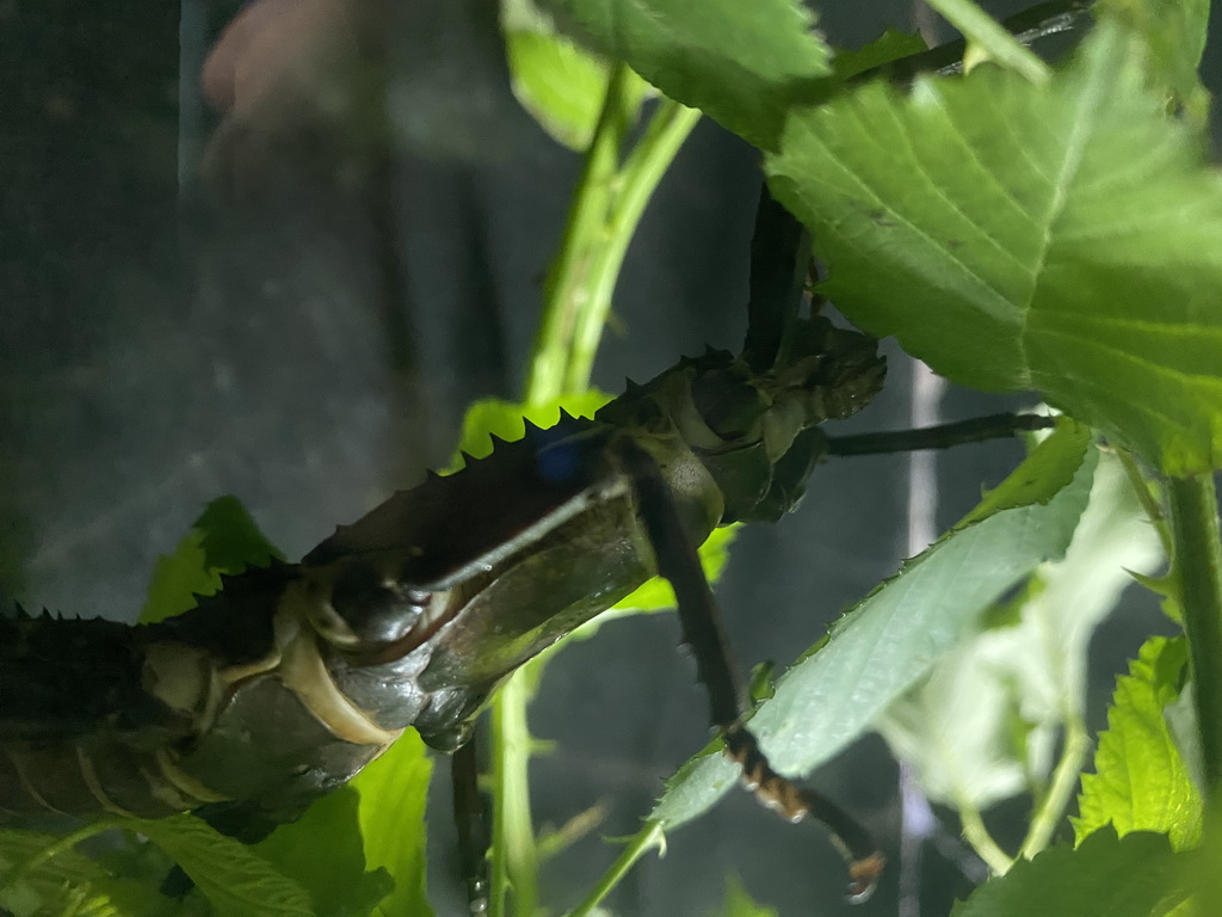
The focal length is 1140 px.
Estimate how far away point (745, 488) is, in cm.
11.6
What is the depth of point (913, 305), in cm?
8.1
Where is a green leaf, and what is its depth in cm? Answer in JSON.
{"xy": [888, 640], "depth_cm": 10.5}
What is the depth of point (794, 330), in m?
0.12
